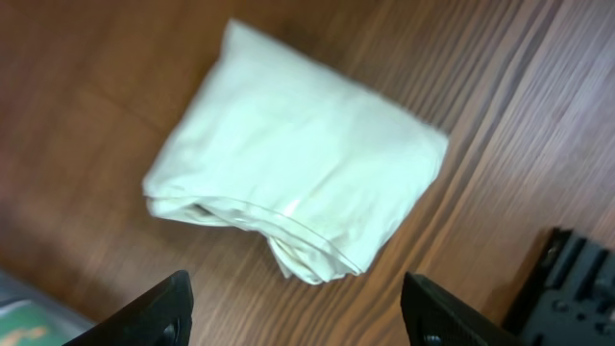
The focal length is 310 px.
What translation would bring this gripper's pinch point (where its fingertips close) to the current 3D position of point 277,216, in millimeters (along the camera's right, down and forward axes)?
(-20, -2, 132)

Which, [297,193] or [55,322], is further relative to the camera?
[55,322]

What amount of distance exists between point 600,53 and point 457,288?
24.4 cm

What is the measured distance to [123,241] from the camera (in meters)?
0.297

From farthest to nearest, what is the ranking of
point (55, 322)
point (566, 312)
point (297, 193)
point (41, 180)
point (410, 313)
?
point (41, 180)
point (55, 322)
point (566, 312)
point (297, 193)
point (410, 313)

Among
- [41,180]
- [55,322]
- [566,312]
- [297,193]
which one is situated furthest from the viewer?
[41,180]

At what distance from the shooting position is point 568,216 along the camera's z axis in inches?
10.75

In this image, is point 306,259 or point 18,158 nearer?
point 306,259

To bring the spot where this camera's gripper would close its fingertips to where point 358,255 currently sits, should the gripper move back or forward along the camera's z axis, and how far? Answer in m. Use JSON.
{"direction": "forward", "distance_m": 0.124}

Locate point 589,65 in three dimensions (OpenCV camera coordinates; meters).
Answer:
(0.253, -0.094, 0.274)

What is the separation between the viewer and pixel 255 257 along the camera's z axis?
28.9 cm

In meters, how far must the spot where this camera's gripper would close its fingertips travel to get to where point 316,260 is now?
0.145

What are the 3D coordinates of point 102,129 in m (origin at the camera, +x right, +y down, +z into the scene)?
(-0.197, -0.041, 0.301)

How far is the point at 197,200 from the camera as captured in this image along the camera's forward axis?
0.714ft

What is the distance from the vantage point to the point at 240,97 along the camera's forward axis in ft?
0.740

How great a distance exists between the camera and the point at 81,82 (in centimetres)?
30.3

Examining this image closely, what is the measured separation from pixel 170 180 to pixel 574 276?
32.3cm

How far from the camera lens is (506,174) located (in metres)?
0.277

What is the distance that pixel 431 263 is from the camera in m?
0.279

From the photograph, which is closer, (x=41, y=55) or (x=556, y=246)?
(x=556, y=246)

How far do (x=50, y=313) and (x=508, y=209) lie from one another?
419 mm

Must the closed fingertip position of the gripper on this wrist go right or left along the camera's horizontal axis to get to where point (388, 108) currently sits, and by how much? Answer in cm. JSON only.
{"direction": "right", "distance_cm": 6.1}

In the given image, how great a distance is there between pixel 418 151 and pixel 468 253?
123mm

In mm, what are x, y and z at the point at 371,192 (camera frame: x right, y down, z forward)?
(47, 15, 222)

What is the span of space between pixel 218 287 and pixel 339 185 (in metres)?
0.159

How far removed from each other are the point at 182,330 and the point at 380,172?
0.550 ft

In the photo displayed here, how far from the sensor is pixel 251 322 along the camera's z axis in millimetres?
288
